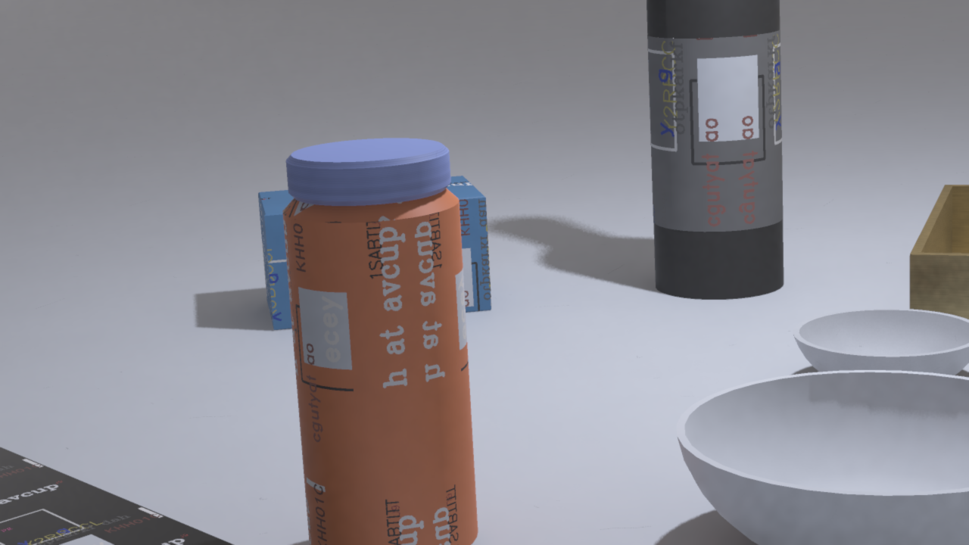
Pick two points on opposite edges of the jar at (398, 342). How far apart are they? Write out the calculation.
True size ≈ 6.1 cm
Opposite edges: (293, 349), (466, 339)
Apparent size = √((466 − 293)² + (349 − 339)²) = 173 px
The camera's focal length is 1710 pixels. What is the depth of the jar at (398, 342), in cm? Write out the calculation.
Distance from the camera = focal length × true size / apparent size = 1710 × 6.1 / 173 = 60.3 cm
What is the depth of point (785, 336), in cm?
89.9
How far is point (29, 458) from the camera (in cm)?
76.6
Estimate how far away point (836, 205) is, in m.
1.241
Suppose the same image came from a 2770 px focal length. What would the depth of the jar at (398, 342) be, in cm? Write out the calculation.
Distance from the camera = focal length × true size / apparent size = 2770 × 6.1 / 173 = 97.7 cm
